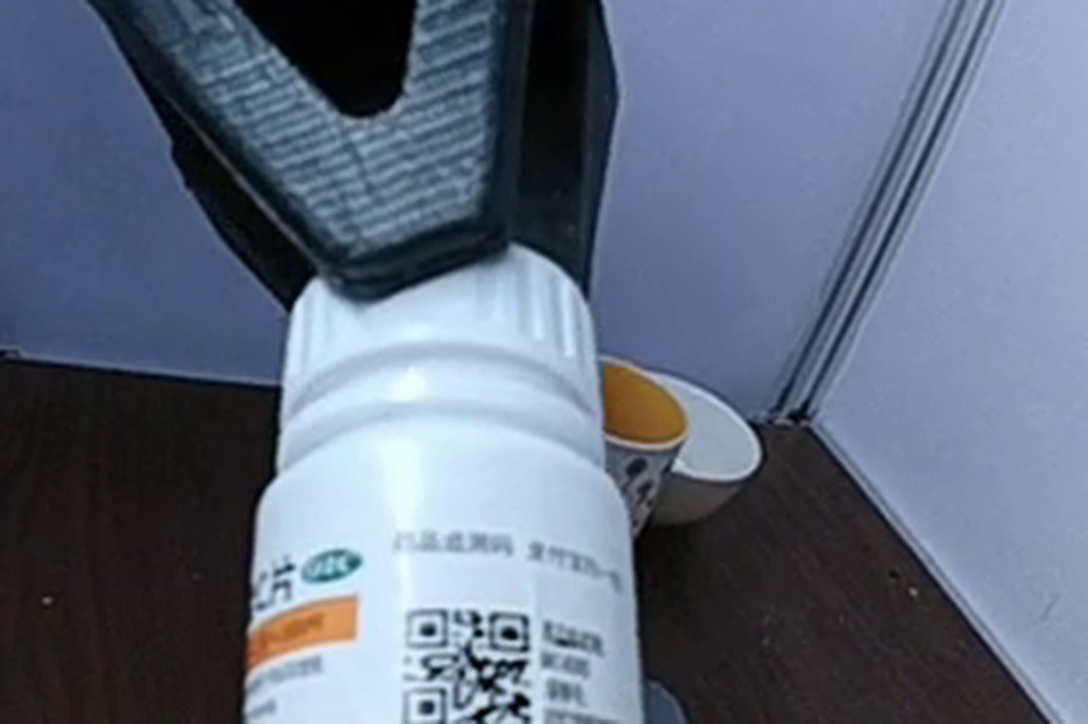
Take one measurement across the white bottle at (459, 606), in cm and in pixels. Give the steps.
Real span ≈ 3.1 cm
Opposite edges: (253, 606), (634, 606)
Span in pixels = 634 - 253 = 381 px
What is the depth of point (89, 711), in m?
0.480
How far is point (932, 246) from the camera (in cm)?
87.6
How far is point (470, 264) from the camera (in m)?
0.102
